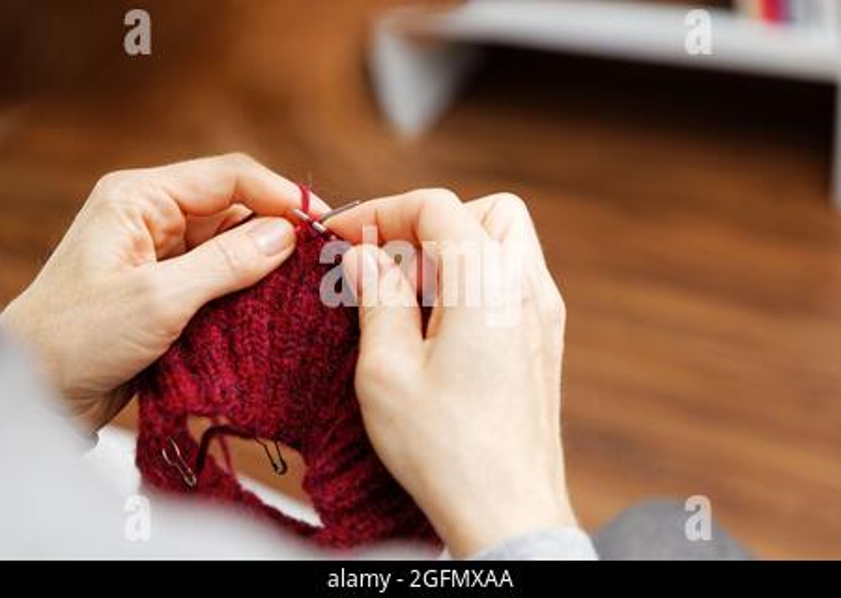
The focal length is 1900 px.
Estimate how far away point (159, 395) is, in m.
0.726
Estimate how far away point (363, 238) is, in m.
0.706
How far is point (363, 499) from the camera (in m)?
0.710
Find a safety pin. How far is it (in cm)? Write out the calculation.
Position in the image: (180, 464)
Edge pixels: (169, 440), (195, 486)
Span in the image = sqrt((195 - 169)**2 + (486 - 440)**2) = 53 px
Physical span ~ 2.1 cm
Depth = focal length * physical span / span in the image = 1900 * 2.1 / 53 = 75.3 cm
